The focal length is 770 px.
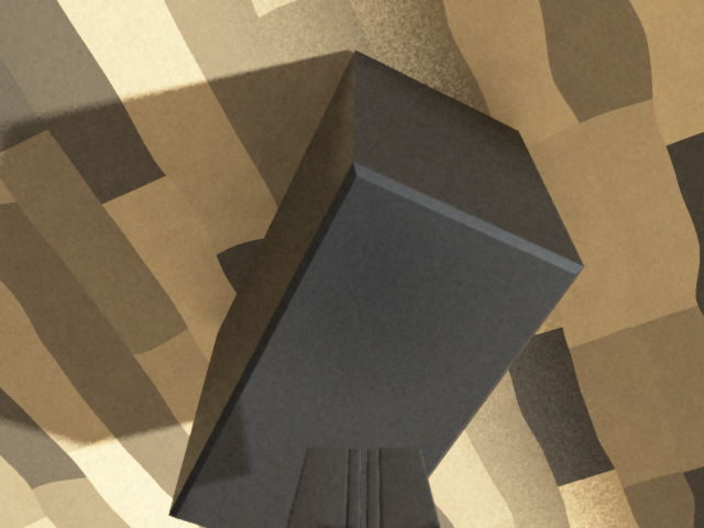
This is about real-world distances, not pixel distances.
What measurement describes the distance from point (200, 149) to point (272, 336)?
0.074m

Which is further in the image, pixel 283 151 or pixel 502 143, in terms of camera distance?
pixel 283 151

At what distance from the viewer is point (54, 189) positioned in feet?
0.670

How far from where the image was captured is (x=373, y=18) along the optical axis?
0.180m

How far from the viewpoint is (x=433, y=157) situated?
146mm

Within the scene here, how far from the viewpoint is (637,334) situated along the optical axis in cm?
22.7

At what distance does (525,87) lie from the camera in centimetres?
18.8

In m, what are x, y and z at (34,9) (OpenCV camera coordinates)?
(-0.073, -0.059, 0.181)

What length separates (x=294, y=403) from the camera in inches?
5.92

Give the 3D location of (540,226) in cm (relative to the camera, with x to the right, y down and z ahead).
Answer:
(3.5, -0.7, 14.2)

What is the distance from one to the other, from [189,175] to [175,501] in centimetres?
8.2

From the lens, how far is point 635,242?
0.691 feet

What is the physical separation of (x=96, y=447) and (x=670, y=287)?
184 mm

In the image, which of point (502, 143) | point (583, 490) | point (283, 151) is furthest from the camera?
point (583, 490)

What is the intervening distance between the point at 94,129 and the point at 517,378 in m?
0.140

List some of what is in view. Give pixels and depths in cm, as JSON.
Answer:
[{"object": "block", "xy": [375, 297], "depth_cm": 13.8}]

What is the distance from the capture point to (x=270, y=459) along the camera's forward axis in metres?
0.158
